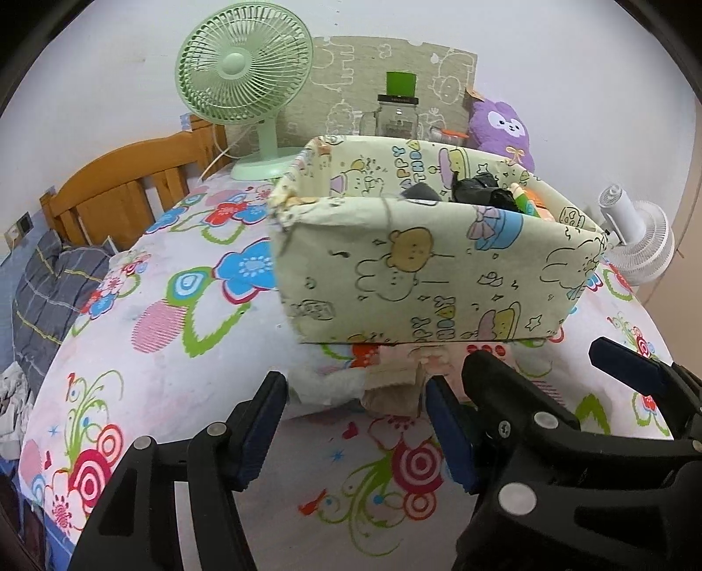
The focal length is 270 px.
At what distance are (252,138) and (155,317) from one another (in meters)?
0.503

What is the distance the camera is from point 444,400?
8.9cm

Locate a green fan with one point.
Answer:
(244,84)

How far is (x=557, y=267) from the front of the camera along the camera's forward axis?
12.0cm

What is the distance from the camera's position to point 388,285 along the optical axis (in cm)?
12.8

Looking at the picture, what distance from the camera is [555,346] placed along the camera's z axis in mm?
170

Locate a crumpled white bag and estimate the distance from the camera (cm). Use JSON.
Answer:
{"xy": [327, 387], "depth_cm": 11.6}

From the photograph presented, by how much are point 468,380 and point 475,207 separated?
7.0 centimetres

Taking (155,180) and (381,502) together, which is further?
(155,180)

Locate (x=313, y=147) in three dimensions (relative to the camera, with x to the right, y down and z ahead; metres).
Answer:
(-0.032, -0.123, 0.182)

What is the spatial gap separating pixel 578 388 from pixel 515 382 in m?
0.144

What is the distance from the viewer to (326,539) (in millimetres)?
92

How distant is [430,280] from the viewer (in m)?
0.125

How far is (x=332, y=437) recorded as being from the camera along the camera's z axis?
0.131 meters

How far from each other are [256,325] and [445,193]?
206 millimetres

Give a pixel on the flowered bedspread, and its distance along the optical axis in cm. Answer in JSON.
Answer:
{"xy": [184, 352], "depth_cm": 16.5}

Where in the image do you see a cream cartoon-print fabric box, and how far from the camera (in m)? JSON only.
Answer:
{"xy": [421, 281], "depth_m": 0.126}

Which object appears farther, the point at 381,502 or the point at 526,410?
the point at 381,502

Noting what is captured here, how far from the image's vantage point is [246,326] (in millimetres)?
183

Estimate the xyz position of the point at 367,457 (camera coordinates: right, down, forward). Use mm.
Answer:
(7, 77, 124)

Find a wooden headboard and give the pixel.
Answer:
(123, 185)

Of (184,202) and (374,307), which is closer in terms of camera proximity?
(374,307)
